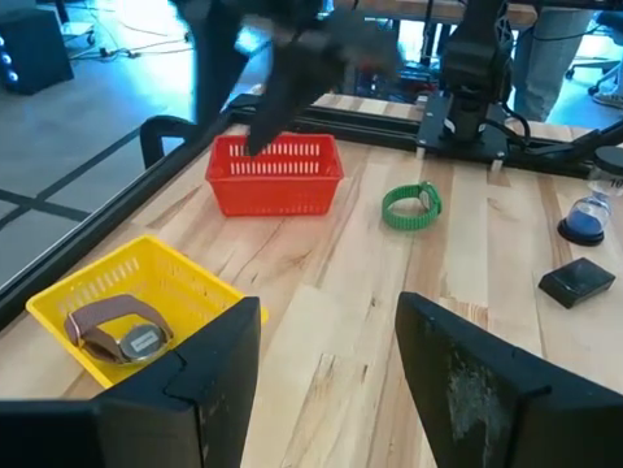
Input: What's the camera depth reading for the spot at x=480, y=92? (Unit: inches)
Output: Approximately 22.3 inches.
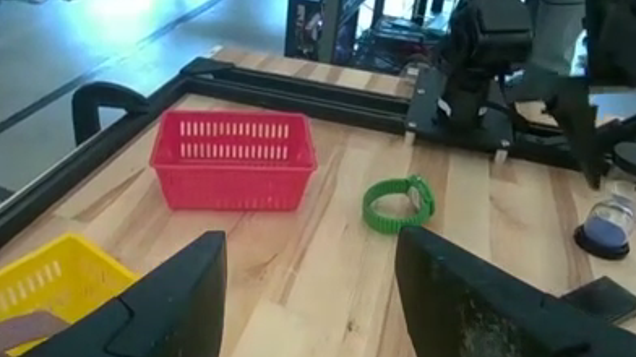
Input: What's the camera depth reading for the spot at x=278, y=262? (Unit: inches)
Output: Approximately 18.0 inches.
